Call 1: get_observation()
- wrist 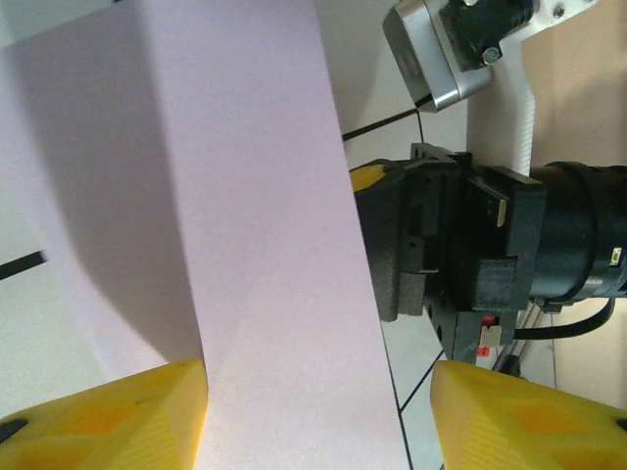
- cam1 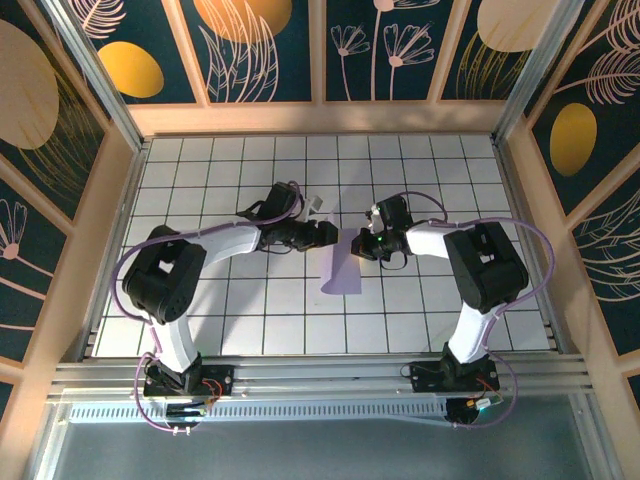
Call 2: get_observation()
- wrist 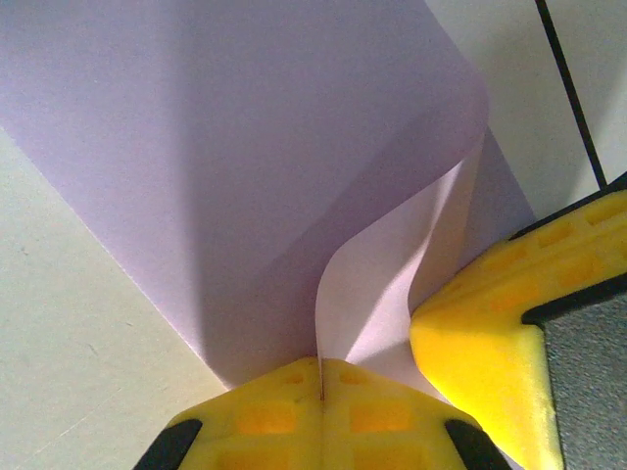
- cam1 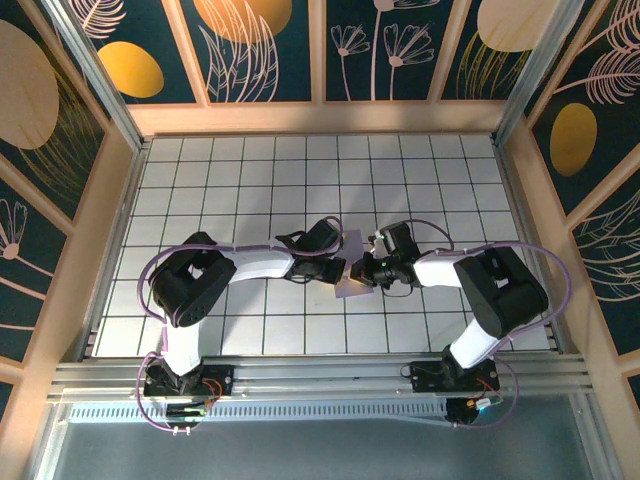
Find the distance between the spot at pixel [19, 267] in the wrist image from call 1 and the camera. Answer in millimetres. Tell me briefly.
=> Roughly 113 mm from the viewpoint.
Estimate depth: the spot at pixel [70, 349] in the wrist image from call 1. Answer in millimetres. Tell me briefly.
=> Roughly 124 mm.
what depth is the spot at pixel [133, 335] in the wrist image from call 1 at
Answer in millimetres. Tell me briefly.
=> I'd say 139 mm.
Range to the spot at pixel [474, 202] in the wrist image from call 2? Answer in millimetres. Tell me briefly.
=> It's 109 mm away.
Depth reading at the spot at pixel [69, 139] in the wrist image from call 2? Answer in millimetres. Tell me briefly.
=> Its depth is about 75 mm.
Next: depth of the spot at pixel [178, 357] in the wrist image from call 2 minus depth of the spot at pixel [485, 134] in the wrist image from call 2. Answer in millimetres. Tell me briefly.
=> Looks like -25 mm.
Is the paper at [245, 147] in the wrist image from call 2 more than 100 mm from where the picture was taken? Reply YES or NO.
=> NO
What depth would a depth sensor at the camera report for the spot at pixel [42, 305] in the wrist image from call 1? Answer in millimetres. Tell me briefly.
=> I'd estimate 118 mm.
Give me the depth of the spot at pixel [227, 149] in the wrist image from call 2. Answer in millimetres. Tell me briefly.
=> Estimated at 86 mm.
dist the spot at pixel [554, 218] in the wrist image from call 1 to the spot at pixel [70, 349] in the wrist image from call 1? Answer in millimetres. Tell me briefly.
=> Approximately 175 mm.
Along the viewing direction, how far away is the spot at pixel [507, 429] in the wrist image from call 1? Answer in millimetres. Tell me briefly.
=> 62 mm, roughly.
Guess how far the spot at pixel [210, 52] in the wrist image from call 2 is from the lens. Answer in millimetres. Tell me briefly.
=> I'd say 83 mm.
